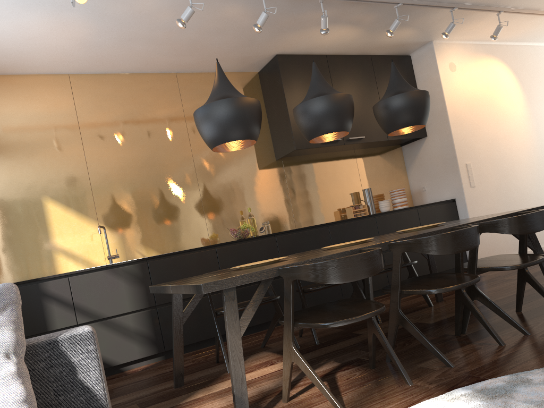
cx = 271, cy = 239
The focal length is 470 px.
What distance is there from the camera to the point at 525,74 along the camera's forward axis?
6.35m

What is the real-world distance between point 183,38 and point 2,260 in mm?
2559

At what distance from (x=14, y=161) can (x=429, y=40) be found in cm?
471

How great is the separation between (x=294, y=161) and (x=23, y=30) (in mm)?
3008

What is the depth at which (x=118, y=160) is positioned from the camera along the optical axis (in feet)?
15.3

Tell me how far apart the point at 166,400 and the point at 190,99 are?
337 centimetres

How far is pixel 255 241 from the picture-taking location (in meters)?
4.48

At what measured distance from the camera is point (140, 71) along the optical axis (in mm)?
4812

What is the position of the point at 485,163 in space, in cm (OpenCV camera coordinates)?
(265, -94, 583)

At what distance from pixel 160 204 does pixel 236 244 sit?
987 millimetres

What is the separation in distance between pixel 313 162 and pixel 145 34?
2.43m

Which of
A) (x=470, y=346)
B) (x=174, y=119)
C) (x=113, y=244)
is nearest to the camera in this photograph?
(x=470, y=346)

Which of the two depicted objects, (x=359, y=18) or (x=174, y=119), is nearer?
(x=359, y=18)

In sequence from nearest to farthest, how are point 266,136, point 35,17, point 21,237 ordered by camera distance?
point 35,17
point 21,237
point 266,136

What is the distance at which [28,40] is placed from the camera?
379 centimetres

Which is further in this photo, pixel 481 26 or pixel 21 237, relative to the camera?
pixel 481 26

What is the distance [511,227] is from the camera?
265cm

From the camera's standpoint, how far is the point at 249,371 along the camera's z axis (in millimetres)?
3081

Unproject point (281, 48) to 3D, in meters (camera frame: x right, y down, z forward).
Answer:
(0.10, -2.01, 4.96)

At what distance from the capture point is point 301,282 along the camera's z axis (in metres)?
4.66

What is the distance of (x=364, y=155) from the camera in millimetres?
6062

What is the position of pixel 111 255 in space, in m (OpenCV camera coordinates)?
(-1.51, 0.15, 4.42)

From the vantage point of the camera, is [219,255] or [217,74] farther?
[219,255]
